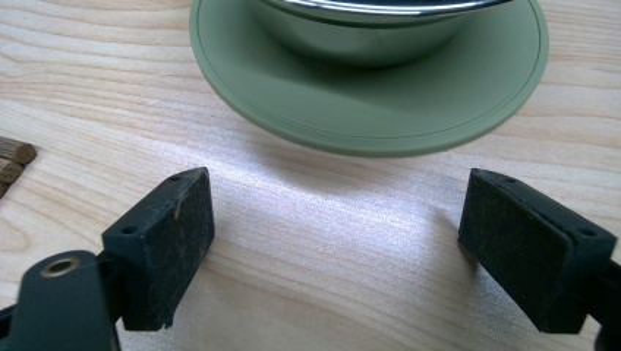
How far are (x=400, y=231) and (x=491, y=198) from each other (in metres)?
0.032

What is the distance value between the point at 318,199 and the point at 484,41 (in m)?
0.102

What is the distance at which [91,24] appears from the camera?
0.149 meters

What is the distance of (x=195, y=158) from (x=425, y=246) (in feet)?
0.275

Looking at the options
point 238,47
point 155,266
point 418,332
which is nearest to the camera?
point 155,266

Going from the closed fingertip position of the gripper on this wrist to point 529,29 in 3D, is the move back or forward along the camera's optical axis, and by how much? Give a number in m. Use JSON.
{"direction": "forward", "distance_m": 0.027}

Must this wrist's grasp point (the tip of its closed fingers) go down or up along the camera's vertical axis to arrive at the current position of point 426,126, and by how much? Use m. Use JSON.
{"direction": "up", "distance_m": 0.024}

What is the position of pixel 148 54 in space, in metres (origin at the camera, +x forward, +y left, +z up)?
(0.139, 0.071, 0.053)

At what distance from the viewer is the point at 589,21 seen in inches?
5.93

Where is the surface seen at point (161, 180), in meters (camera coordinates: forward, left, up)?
(0.110, 0.051, -0.002)

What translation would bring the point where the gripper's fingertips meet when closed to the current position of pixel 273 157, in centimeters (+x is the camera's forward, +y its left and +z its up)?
(0.3, 2.2, 1.3)

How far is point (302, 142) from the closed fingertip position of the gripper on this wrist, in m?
0.022

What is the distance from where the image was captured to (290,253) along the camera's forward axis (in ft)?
0.324

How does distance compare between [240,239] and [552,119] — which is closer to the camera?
[240,239]

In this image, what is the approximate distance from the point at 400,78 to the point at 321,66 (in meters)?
0.032

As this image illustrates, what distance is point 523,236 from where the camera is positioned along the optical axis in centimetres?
6.7

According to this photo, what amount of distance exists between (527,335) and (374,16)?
9.6cm

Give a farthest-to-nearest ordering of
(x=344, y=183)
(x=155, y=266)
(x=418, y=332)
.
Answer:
(x=344, y=183)
(x=418, y=332)
(x=155, y=266)

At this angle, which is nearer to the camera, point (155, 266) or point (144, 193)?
point (155, 266)

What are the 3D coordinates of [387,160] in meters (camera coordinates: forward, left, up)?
(0.114, -0.028, 0.005)

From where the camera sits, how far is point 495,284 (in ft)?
0.311

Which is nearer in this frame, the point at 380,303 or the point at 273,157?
the point at 380,303

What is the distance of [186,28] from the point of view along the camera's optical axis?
0.147 metres

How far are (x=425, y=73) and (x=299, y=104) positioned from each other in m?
0.053

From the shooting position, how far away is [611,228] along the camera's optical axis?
103mm

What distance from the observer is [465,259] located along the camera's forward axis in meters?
0.098

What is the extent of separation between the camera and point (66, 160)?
114mm
